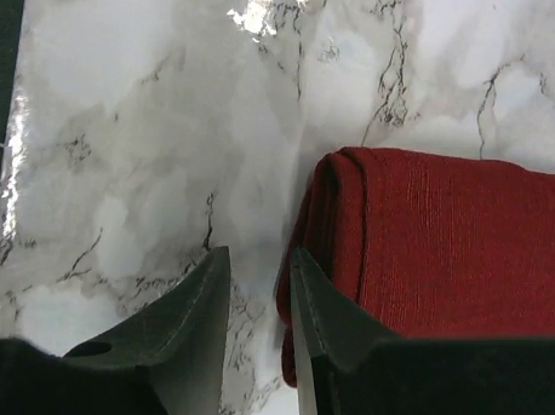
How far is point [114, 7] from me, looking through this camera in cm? 12.8
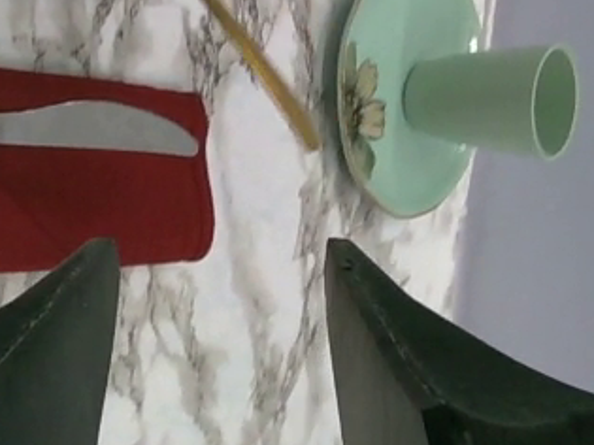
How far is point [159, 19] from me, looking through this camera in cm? 38.1
